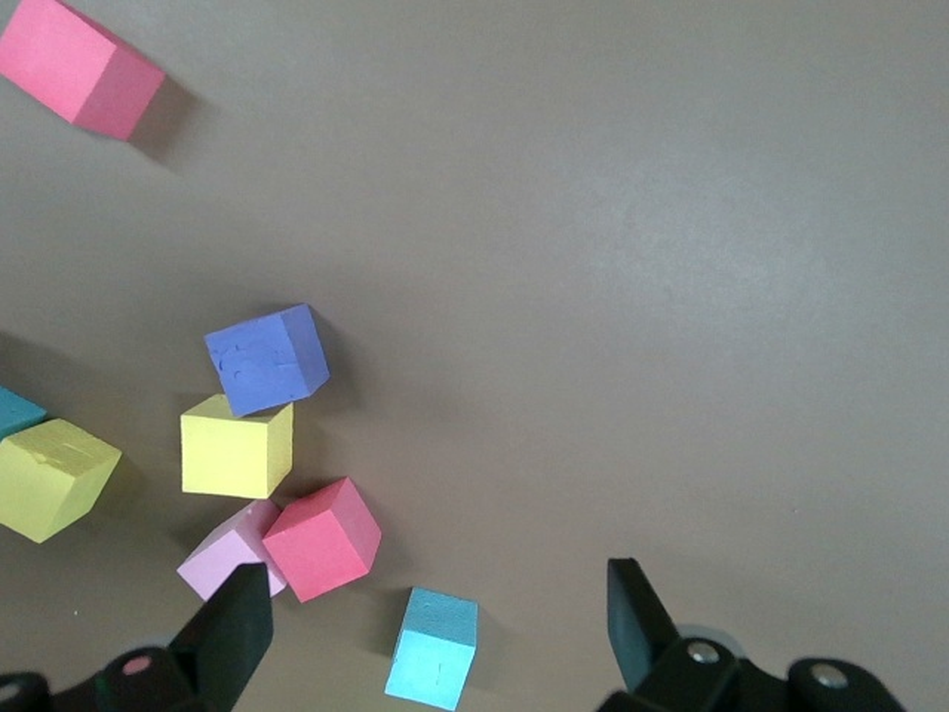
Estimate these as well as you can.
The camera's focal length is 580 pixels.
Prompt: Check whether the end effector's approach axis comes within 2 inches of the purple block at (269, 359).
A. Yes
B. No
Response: B

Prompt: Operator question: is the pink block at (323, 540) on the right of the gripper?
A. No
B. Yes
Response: A

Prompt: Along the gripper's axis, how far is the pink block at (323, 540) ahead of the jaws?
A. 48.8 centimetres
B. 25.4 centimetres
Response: B

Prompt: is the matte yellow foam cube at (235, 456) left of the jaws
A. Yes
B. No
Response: A

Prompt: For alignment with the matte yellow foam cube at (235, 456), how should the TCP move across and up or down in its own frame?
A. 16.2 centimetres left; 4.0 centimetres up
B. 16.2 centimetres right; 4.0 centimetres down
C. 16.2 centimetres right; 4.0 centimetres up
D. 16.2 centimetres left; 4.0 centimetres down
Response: D

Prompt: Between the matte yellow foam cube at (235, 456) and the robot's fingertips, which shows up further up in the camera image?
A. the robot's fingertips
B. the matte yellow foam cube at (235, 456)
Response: B

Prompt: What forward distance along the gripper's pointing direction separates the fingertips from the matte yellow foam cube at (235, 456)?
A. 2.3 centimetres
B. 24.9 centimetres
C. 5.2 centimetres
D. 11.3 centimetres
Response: B

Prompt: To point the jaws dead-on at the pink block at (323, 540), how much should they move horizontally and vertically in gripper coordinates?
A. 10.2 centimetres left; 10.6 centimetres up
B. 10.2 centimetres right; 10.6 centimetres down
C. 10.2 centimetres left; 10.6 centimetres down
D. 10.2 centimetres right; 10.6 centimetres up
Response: C

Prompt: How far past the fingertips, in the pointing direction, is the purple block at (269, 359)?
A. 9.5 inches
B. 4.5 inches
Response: A

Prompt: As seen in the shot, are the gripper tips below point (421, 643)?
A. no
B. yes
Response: A

